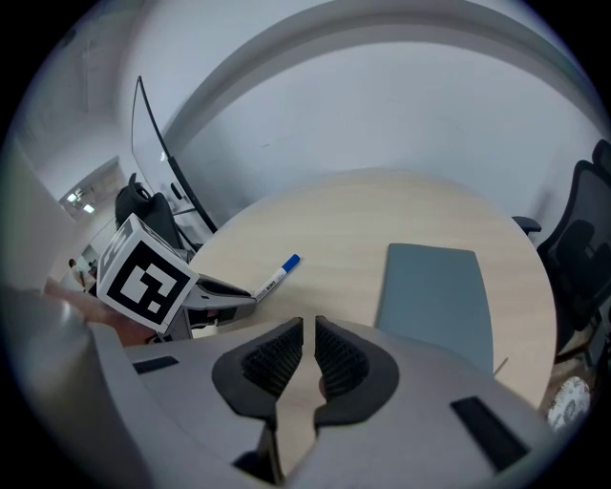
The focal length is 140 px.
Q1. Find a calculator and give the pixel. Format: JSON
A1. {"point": null}

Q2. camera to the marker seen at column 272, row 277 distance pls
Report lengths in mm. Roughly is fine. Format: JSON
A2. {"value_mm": 255}

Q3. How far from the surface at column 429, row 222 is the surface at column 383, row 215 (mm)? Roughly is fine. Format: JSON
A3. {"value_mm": 106}

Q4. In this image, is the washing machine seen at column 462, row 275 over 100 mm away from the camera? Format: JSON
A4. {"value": null}

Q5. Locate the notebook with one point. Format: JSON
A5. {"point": [429, 291]}

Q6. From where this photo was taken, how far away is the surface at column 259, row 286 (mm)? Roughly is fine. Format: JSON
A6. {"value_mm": 267}

